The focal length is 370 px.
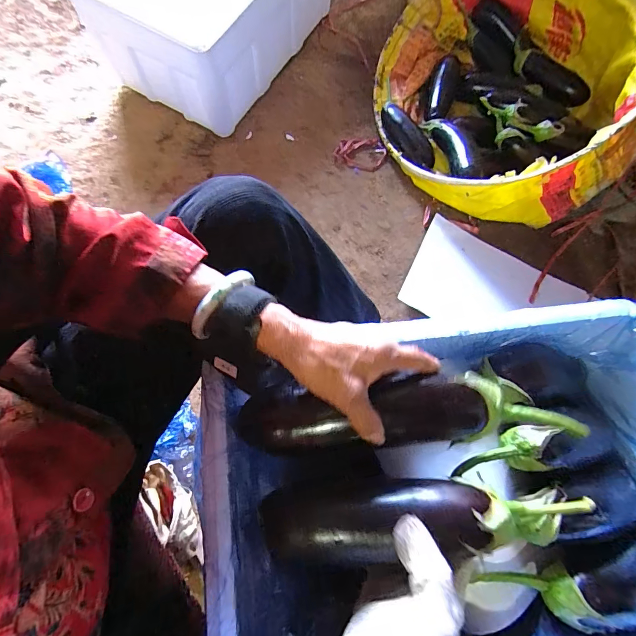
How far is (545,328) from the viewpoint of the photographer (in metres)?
0.42

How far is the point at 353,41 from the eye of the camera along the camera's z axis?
41.40 inches

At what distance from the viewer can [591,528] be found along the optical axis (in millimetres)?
363

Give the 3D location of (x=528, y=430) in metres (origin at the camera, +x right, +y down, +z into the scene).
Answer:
(0.216, 0.116, 0.375)

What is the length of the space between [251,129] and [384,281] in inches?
20.87

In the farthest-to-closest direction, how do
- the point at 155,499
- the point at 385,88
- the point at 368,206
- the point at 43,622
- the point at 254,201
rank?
1. the point at 385,88
2. the point at 368,206
3. the point at 155,499
4. the point at 254,201
5. the point at 43,622

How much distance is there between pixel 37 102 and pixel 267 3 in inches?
24.02

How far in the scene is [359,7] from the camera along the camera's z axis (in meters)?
1.07

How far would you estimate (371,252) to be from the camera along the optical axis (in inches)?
31.62

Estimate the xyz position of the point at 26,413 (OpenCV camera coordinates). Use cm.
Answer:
(-22.4, 7.4, 28.1)

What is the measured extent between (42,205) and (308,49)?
3.496 ft

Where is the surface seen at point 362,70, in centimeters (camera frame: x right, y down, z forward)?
(12.4, -69.0, 101.8)

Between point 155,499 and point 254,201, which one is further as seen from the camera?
point 155,499

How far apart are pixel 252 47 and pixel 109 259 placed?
74.5 centimetres

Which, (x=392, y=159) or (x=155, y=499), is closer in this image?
(x=155, y=499)

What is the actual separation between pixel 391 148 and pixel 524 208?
33.7cm

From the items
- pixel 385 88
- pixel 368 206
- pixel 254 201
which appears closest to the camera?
pixel 254 201

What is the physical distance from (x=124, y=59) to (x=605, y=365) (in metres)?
1.10

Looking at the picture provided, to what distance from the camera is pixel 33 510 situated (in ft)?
0.78

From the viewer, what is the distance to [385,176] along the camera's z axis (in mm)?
895

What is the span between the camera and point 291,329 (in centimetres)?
27.9

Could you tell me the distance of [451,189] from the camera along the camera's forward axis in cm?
80.4
